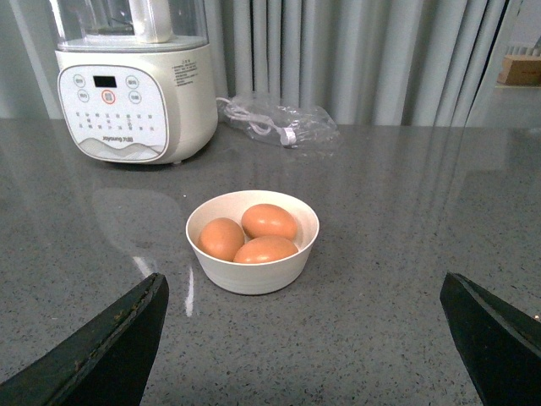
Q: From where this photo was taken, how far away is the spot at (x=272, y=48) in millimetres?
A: 653 mm
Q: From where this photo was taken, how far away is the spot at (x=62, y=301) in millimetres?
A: 284 mm
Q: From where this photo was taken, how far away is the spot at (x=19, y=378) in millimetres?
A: 60 mm
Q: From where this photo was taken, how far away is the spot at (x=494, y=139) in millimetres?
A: 643 mm
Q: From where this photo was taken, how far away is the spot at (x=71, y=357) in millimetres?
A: 65 mm
